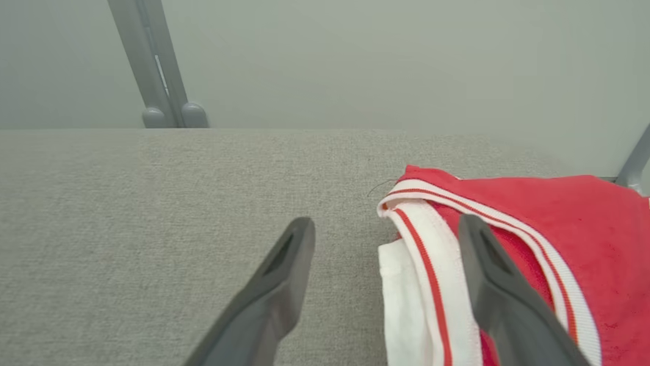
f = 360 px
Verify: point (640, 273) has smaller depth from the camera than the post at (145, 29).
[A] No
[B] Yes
[B]
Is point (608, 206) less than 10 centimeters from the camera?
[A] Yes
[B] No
[B]
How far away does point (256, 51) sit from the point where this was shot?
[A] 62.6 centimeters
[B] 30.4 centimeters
[A]
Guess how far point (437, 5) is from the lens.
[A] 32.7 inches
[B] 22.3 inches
[B]
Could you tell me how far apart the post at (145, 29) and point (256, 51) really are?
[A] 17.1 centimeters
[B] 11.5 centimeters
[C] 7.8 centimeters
[A]
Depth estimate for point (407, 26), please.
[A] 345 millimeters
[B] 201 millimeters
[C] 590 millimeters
[C]
